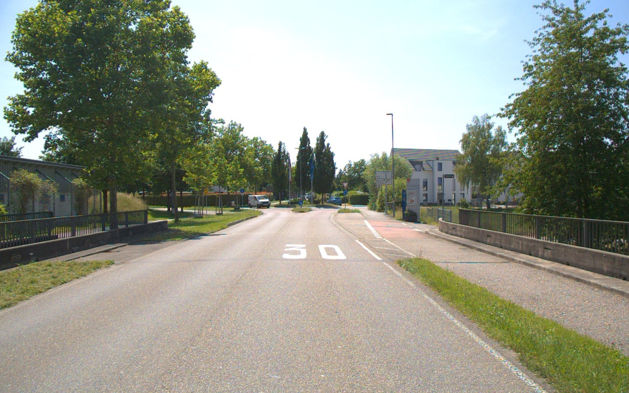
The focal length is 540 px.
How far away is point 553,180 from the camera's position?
20.4 meters

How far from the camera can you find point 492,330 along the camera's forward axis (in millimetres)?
6162

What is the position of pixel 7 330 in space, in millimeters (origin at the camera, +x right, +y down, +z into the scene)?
(-3741, 1561, 6647)

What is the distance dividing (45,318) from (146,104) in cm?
1756

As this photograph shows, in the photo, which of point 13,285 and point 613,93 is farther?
point 613,93

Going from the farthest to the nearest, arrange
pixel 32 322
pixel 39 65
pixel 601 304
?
pixel 39 65 > pixel 601 304 > pixel 32 322

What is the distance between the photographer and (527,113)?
19.7 metres

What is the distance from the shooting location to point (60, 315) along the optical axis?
7.31 meters

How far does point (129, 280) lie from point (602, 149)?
16.4 meters

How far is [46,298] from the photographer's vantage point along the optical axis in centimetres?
864

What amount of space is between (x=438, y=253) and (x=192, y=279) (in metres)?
7.54

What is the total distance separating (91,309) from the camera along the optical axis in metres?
7.74

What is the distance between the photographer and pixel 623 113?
63.9 ft

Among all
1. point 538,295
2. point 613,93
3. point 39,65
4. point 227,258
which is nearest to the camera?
point 538,295

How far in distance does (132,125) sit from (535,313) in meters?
20.4

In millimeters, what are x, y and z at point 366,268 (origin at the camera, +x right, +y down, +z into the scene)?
(1108, 1457, 11467)

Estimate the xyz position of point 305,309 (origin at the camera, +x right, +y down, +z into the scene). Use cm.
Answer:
(-13, 145, 731)

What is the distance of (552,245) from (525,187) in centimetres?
817

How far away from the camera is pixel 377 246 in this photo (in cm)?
1673

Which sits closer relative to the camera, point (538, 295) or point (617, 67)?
point (538, 295)

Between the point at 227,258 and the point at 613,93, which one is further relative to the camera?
the point at 613,93

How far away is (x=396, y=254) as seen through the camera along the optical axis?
1456cm

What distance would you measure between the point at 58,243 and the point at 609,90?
1927 centimetres
